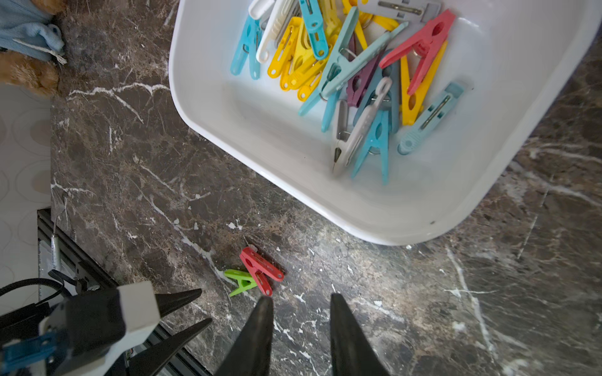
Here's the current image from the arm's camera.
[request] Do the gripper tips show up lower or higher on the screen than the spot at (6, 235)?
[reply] Lower.
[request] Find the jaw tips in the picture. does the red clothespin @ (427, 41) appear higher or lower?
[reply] Higher.
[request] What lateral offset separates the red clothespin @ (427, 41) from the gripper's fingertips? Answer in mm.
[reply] 86 millimeters to the right.
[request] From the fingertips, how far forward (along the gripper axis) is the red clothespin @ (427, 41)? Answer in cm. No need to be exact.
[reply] 11 centimeters.
